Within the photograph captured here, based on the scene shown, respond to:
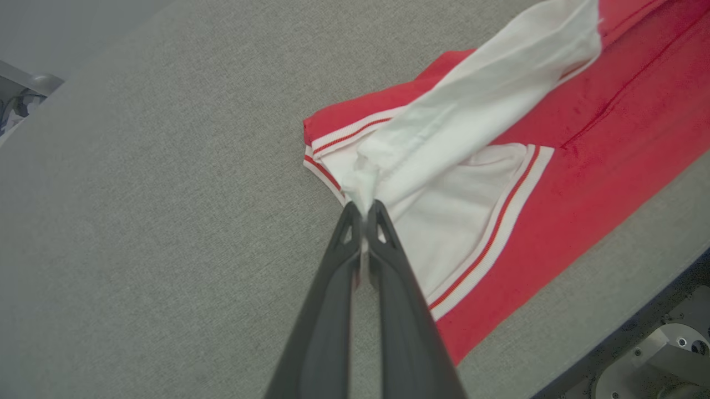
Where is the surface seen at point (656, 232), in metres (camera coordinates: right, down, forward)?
(0.222, 0.032, 0.189)

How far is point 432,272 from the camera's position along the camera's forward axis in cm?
18.5

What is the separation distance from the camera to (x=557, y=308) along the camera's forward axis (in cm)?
18.7

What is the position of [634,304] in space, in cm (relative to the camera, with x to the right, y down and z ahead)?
(20.0, 8.2, 18.3)

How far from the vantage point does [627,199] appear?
0.609ft

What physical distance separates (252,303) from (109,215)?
15.5 cm

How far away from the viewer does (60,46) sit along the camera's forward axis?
444 mm

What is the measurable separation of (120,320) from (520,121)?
349mm

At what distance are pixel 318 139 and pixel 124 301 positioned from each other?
0.207 metres

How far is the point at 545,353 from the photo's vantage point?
18.5 centimetres

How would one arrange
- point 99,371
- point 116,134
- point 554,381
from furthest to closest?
point 116,134
point 99,371
point 554,381

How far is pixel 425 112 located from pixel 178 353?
247 millimetres

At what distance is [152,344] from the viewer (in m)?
0.203

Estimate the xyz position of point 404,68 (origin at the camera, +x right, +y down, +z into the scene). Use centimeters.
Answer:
(4.0, -9.8, 21.8)

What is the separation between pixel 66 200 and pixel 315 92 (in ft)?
0.840

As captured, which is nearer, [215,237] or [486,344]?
[486,344]

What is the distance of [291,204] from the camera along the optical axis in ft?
0.684

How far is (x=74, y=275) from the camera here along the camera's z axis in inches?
8.86

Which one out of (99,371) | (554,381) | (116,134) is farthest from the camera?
(116,134)

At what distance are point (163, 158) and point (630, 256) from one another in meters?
0.377

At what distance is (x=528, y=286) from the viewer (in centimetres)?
18.4

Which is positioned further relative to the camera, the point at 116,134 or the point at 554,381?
the point at 116,134

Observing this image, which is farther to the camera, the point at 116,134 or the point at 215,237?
the point at 116,134
